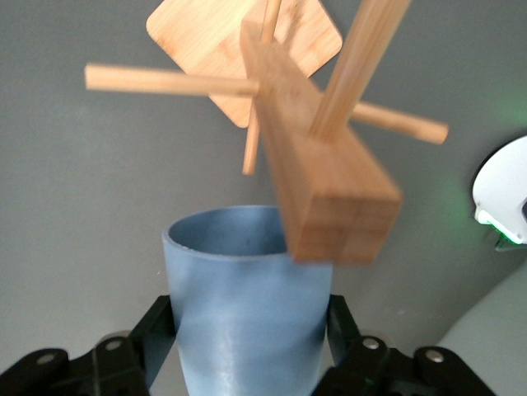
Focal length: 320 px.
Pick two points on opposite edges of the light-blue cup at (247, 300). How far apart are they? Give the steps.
True size: about 6.5 cm
Endpoints: (171, 300), (328, 300)
Apparent size = 328 - 171 = 157 px
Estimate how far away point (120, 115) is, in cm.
39.5
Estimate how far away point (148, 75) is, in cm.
15.1
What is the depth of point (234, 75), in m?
0.371
